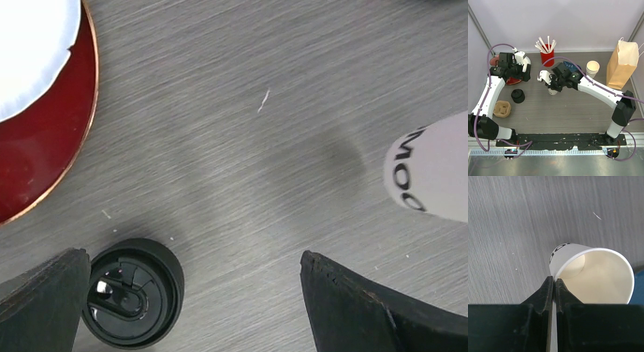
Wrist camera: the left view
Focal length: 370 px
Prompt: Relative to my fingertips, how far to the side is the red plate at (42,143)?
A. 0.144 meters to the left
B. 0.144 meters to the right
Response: A. 0.144 meters to the left

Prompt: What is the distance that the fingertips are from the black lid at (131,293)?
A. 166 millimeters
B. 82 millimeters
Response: A. 166 millimeters

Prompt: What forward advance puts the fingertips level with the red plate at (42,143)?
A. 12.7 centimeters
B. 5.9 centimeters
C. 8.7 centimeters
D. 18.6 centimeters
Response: D. 18.6 centimeters

